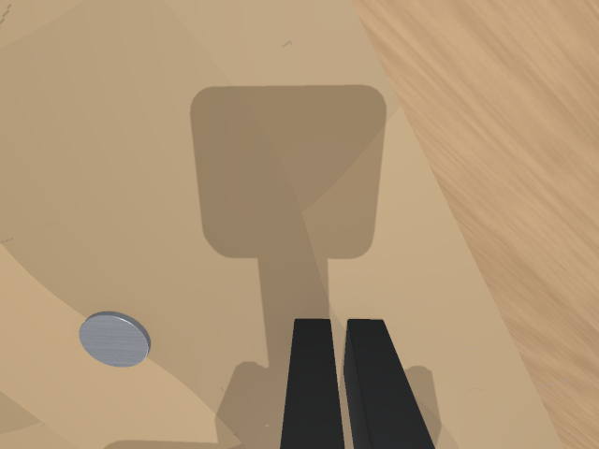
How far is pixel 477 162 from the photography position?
0.070 m

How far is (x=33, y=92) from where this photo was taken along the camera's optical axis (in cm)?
6.7

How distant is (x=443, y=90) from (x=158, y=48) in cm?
5.5

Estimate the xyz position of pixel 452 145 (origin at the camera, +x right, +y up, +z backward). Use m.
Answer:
(0.032, 0.016, -0.069)

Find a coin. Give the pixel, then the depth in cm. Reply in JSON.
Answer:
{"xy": [114, 339], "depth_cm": 9.2}

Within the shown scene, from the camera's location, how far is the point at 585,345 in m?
0.089

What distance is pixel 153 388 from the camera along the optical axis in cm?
10.3

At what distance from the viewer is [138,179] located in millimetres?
74

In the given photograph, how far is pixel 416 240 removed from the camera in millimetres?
78

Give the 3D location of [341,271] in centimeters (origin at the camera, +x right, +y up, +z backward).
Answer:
(1.0, -1.2, -8.2)

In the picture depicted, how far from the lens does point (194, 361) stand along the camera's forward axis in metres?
0.097

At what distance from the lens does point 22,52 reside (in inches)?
2.53
